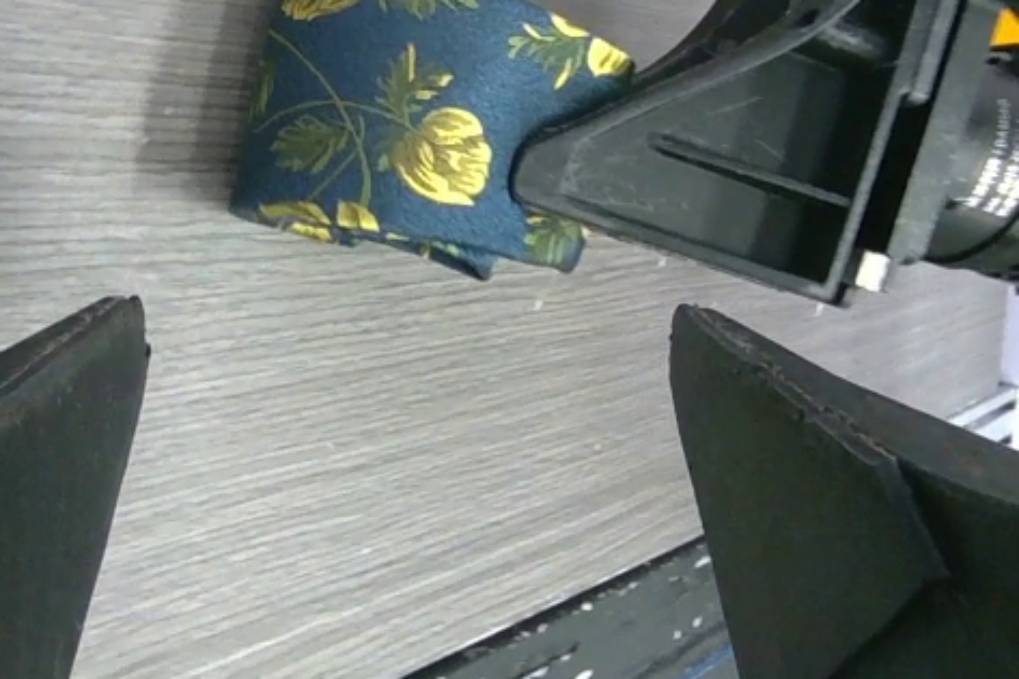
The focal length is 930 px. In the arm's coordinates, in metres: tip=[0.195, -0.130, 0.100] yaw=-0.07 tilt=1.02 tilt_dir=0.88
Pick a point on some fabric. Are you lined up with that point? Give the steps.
Fabric: at (423, 67)
Spot straight below the gripper: (128, 249)
Error right in the picture ≈ 0.043 m
Error up in the picture ≈ 0.042 m
Picture right, in the arm's axes = (cos(yaw), sin(yaw)) = (cos(-0.07), sin(-0.07)) = (0.998, -0.070)
Picture up, in the arm's axes = (-sin(yaw), cos(yaw)) = (0.070, 0.998)
Move = error right * picture right + error up * picture up = 0.043 * (0.998, -0.070) + 0.042 * (0.070, 0.998) = (0.046, 0.039) m
Target = tip + move = (0.195, -0.130) + (0.046, 0.039) = (0.241, -0.091) m
Distance to move = sqrt(0.046^2 + 0.039^2) = 0.060 m
Lined up (within 0.02 m)? 0.060 >= 0.02, so no
